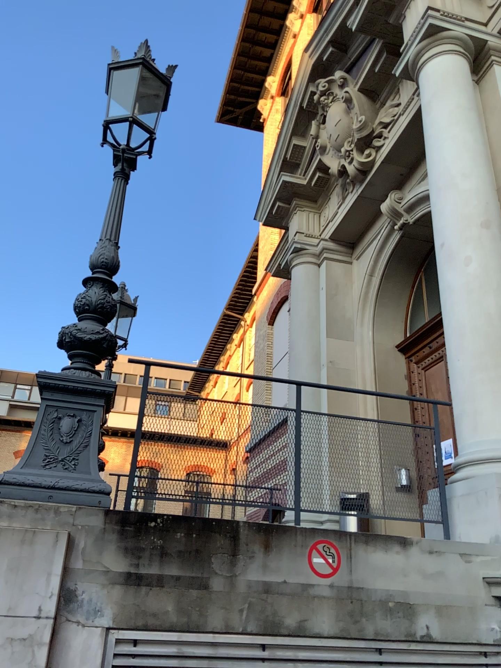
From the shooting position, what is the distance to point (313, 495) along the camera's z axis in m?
3.65

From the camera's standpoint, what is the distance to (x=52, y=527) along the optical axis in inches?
108

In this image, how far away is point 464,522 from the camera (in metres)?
3.78

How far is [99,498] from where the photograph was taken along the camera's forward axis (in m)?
2.98

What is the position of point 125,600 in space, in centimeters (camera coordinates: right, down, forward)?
(-62, 136, 275)

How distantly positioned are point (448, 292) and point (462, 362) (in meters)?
0.65

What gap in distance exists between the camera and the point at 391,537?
3.29m

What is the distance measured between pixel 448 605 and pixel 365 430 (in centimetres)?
117

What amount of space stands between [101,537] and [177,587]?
47cm

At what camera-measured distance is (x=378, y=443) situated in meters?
3.88

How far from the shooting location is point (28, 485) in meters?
2.91

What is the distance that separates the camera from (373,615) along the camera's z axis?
9.97 ft

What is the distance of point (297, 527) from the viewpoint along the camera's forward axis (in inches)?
126

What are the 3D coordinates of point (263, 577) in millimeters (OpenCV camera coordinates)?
(75, 1339, 2959)

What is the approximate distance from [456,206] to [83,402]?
141 inches

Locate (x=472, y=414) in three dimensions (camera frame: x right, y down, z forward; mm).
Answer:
(1646, 649, 4074)

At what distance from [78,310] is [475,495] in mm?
2936
